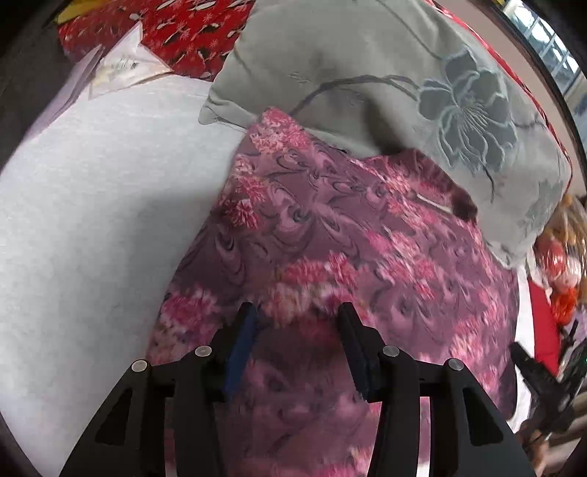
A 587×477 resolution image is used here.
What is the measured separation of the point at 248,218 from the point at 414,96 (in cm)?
18.9

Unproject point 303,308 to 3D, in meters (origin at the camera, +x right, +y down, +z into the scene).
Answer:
(0.006, 0.038, 0.129)

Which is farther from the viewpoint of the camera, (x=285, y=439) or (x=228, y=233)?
(x=228, y=233)

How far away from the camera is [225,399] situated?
0.063 meters

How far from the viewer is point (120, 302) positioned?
11.0 centimetres

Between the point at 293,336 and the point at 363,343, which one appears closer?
the point at 363,343

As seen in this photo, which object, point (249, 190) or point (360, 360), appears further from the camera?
point (249, 190)

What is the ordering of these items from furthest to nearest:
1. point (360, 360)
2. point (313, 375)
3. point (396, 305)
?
1. point (396, 305)
2. point (313, 375)
3. point (360, 360)

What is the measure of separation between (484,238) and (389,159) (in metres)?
0.173

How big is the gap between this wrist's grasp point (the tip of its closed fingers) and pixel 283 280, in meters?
0.015

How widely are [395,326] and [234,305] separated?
10.9cm

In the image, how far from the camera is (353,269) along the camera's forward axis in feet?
0.495

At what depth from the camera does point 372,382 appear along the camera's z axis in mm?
64

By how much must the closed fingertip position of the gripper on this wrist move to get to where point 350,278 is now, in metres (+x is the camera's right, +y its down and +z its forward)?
(0.039, -0.012, 0.016)

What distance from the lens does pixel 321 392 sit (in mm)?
104

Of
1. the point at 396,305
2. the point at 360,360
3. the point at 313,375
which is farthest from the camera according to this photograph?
the point at 396,305

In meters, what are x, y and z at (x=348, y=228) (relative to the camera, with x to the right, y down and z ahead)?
(0.043, -0.012, 0.168)

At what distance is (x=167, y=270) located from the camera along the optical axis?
13.4cm

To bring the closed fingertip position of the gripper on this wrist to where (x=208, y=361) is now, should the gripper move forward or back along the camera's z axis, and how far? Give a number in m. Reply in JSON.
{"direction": "back", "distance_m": 0.060}

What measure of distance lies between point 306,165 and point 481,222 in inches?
9.17

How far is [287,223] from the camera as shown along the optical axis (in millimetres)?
154

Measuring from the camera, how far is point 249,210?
150 millimetres

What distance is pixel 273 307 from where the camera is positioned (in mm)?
126

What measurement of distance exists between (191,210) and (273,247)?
7.8 centimetres

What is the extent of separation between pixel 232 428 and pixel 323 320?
82mm

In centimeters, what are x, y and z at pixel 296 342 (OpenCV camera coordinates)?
(0.2, 5.4, 11.7)

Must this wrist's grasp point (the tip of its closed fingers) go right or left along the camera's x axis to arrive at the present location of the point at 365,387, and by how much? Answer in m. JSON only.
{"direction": "right", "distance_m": 0.026}
